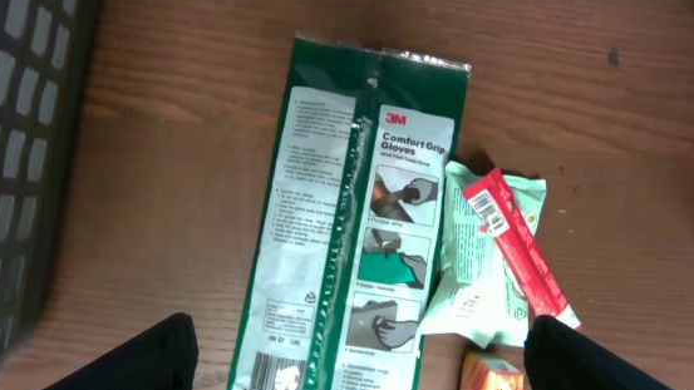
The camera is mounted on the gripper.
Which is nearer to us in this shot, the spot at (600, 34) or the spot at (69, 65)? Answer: the spot at (69, 65)
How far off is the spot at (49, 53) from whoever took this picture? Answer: about 24.6 centimeters
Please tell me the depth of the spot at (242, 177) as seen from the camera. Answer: about 31.1 centimeters
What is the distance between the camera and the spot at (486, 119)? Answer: about 32.7 centimeters
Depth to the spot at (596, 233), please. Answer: about 32.6 centimeters
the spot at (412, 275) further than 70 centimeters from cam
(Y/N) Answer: N
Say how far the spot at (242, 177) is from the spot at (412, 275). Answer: about 14.7 centimeters
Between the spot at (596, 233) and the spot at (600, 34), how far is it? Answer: about 17.1 centimeters
